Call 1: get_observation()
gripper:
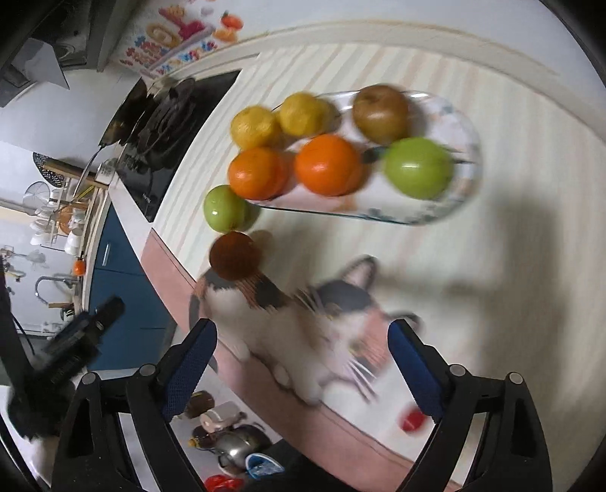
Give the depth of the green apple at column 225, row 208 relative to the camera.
Estimated at 252 millimetres.
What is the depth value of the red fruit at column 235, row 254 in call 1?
Looks like 233 millimetres.
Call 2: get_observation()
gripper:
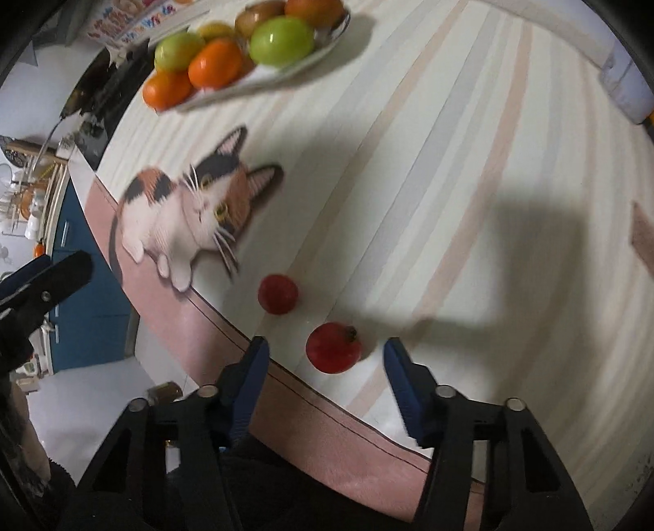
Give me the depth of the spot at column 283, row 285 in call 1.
250 millimetres or so.
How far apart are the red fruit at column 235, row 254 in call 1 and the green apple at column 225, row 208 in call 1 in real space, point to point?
Somewhere around 59 millimetres.
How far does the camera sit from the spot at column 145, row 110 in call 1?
574 millimetres or so.
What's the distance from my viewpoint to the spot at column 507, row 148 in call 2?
I'd estimate 132 millimetres.
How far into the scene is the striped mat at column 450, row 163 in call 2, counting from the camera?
147 millimetres from the camera.
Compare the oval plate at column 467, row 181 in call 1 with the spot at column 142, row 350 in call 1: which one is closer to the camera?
The oval plate at column 467, row 181 in call 1 is nearer the lens.
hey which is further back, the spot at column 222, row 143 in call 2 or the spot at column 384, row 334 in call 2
I'd go with the spot at column 222, row 143 in call 2.
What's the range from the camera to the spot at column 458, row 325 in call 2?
Around 144 millimetres.
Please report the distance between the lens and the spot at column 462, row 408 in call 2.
Estimated at 66 millimetres.
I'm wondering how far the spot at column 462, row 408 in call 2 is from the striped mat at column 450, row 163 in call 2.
Close to 152 millimetres.
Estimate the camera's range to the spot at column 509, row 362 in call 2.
It's roughly 130 millimetres from the lens.
